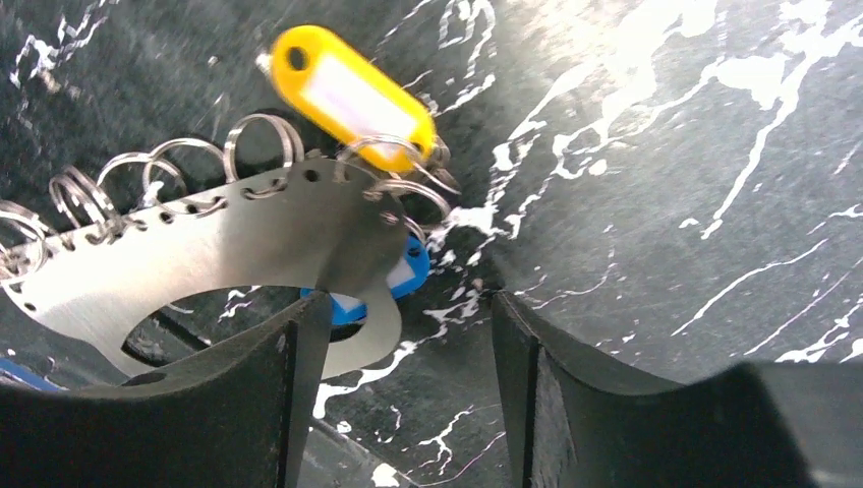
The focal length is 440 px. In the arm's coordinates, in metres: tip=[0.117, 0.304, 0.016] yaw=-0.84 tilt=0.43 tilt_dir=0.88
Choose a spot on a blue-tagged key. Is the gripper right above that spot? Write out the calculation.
Blue-tagged key: at (405, 279)
Spot straight below the gripper: (409, 298)
Error right in the image ≈ 0.000 m
Error up in the image ≈ 0.008 m
Image right, in the arm's axes = (cos(yaw), sin(yaw)) = (cos(-0.84), sin(-0.84)) = (0.667, -0.745)
Image up, in the arm's axes = (-sin(yaw), cos(yaw)) = (0.745, 0.667)
Move = error right × image right + error up × image up = 0.000 × (0.667, -0.745) + 0.008 × (0.745, 0.667) = (0.006, 0.005) m
New position = tip + move = (0.117, 0.304) + (0.006, 0.005) = (0.123, 0.309) m
Length of the move = √(0.006² + 0.005²) = 0.008 m
Lined up (within 0.02 m)? 0.008 < 0.02, so yes
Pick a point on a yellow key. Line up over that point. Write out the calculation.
Yellow key: at (328, 80)
Spot straight below the gripper: (409, 298)
Error right in the image ≈ -0.019 m
Error up in the image ≈ 0.070 m
Image right, in the arm's axes = (cos(yaw), sin(yaw)) = (cos(-0.84), sin(-0.84)) = (0.667, -0.745)
Image up, in the arm's axes = (-sin(yaw), cos(yaw)) = (0.745, 0.667)
Move = error right × image right + error up × image up = -0.019 × (0.667, -0.745) + 0.070 × (0.745, 0.667) = (0.039, 0.061) m
New position = tip + move = (0.117, 0.304) + (0.039, 0.061) = (0.156, 0.365) m
Length of the move = √(0.039² + 0.061²) = 0.072 m
Lined up already (within 0.02 m)? 0.072 ≥ 0.02, so no
